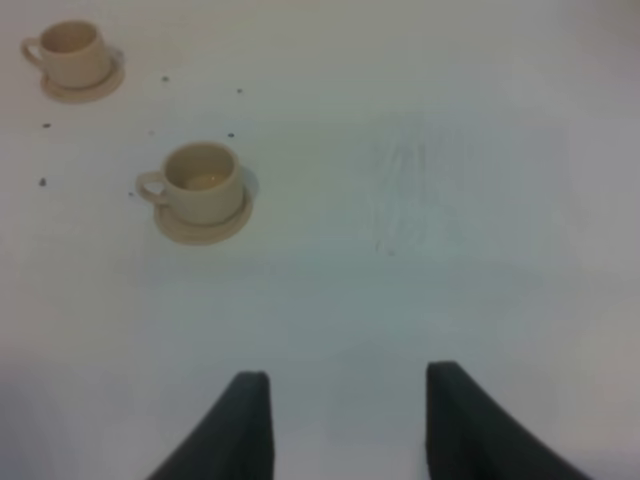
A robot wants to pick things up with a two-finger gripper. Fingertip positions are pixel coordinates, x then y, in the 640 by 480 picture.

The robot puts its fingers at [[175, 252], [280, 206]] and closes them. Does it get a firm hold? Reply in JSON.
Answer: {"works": false, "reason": "slips"}

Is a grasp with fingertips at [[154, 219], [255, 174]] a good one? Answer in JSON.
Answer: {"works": true}

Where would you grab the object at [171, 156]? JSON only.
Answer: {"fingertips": [[144, 214], [255, 166]]}

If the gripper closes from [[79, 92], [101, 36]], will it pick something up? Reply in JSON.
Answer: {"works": true}

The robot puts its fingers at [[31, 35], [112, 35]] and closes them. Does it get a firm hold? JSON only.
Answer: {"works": false, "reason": "misses"}

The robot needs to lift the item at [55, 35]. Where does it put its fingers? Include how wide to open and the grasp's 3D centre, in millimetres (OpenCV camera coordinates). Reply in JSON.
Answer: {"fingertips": [[33, 75], [119, 52]], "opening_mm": 78, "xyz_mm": [-219, -164, 554]}

